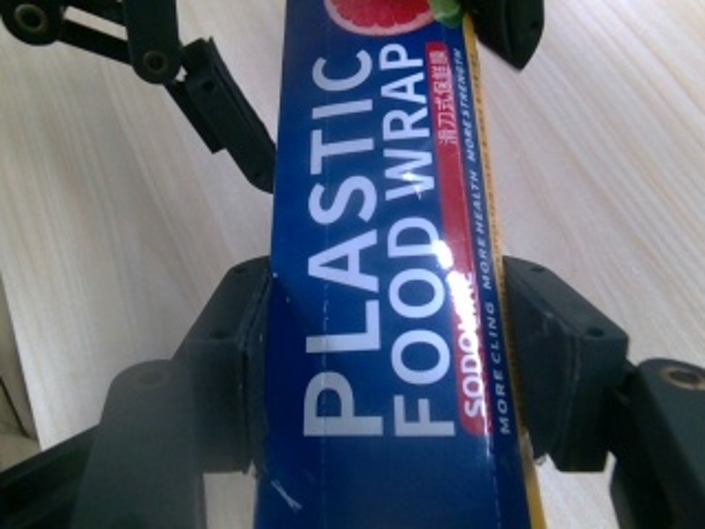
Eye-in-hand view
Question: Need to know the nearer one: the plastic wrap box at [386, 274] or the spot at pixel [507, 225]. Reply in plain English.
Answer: Between the spot at pixel [507, 225] and the plastic wrap box at [386, 274], the nearer to the camera turns out to be the plastic wrap box at [386, 274].

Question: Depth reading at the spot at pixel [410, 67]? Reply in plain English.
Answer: The distance from the camera to the spot at pixel [410, 67] is 3.7 in.

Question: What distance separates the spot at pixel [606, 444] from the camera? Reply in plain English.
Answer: The distance from the camera to the spot at pixel [606, 444] comes out to 2.8 in.

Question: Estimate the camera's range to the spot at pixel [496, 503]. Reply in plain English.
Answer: The distance between the lens and the spot at pixel [496, 503] is 2.5 in.

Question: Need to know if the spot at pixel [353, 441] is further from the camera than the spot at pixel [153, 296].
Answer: no

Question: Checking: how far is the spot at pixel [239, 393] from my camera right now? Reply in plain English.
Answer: Measured from the camera, the spot at pixel [239, 393] is 2.6 in away.

